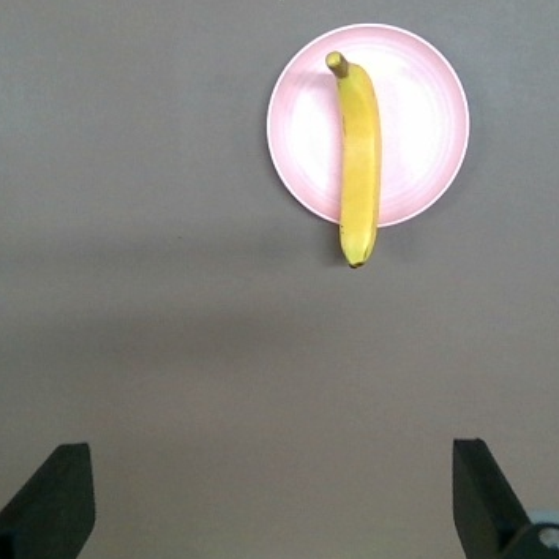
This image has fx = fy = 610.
Does the banana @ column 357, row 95 sit on the left-hand side of the gripper in this picture? Format: JSON -> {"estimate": false}
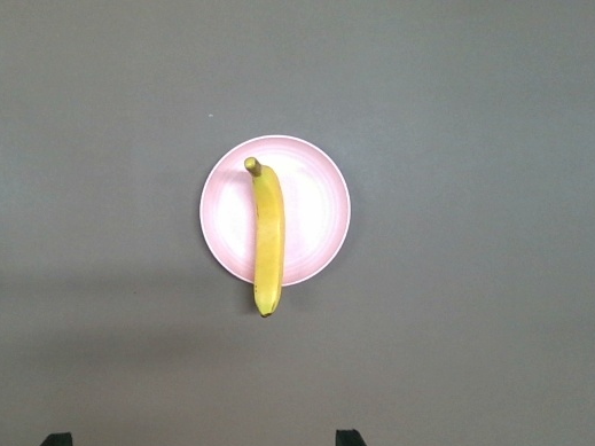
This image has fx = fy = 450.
Does the banana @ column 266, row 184 sit on the left-hand side of the gripper in this picture? Format: JSON -> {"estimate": false}
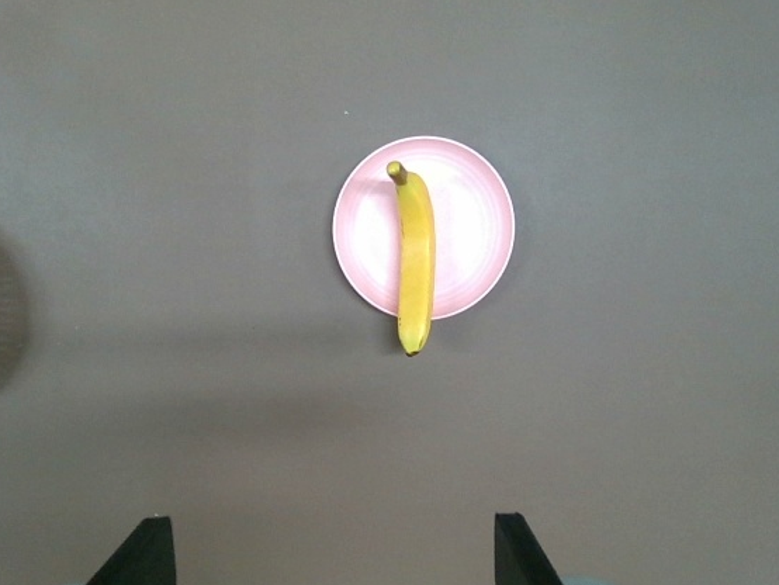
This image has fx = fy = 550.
Does the banana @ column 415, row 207 sit on the left-hand side of the gripper in this picture? Format: JSON -> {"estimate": false}
